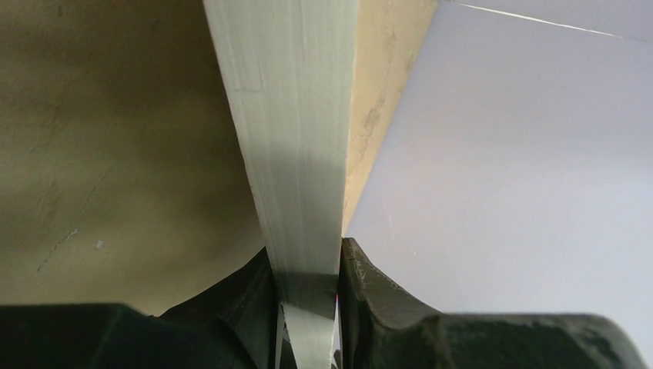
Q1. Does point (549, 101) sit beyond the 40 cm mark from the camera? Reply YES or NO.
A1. YES.

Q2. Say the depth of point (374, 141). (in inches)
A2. 28.0 in.

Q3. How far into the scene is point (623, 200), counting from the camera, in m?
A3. 0.645 m.

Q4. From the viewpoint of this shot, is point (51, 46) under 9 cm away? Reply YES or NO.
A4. NO.

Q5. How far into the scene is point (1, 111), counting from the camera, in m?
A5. 0.139 m.

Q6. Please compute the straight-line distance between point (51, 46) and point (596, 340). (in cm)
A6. 20.2 cm.

